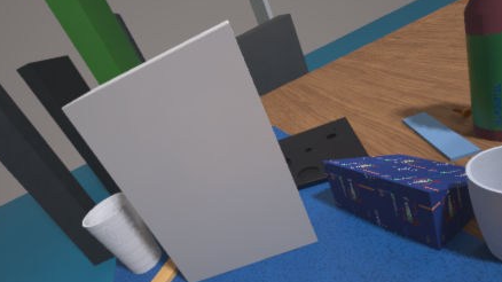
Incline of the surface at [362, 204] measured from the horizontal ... 90°
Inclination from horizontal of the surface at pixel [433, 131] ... 0°
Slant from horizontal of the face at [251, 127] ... 90°
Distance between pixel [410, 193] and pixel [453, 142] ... 6.9 inches
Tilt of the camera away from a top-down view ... 68°
